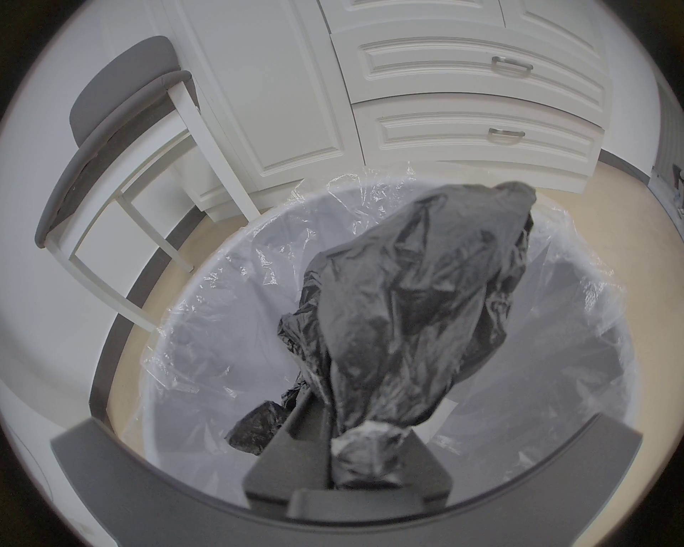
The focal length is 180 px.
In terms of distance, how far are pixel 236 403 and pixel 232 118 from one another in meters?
0.683

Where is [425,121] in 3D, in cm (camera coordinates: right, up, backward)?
(20.8, 37.9, -35.4)

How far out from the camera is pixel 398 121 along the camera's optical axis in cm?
37.1

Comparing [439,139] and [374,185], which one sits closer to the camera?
[374,185]

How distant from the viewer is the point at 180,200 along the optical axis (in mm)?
780

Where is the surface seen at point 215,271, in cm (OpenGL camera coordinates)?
(-8.7, 0.2, -11.2)

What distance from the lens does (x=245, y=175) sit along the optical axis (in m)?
0.569

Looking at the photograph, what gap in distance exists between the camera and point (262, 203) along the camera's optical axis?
26.72 inches

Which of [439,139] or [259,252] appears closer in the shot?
[259,252]

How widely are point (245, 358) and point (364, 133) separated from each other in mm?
540

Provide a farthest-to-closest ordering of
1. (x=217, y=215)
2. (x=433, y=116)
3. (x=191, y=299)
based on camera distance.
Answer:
1. (x=217, y=215)
2. (x=433, y=116)
3. (x=191, y=299)

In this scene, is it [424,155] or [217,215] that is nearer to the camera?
[424,155]

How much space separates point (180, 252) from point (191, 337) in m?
1.001

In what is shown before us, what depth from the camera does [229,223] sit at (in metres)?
0.734

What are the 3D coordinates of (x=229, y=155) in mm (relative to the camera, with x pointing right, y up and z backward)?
(-387, 408, -505)

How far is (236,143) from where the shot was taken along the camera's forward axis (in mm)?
470

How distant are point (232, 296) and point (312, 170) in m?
0.534

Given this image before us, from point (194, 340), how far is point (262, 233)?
90mm

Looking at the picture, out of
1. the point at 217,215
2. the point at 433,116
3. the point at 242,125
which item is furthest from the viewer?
the point at 217,215

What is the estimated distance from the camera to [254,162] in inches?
20.81

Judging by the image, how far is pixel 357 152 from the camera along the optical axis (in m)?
0.464

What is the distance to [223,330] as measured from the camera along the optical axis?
11.8 cm

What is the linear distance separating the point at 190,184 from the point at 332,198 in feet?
2.937
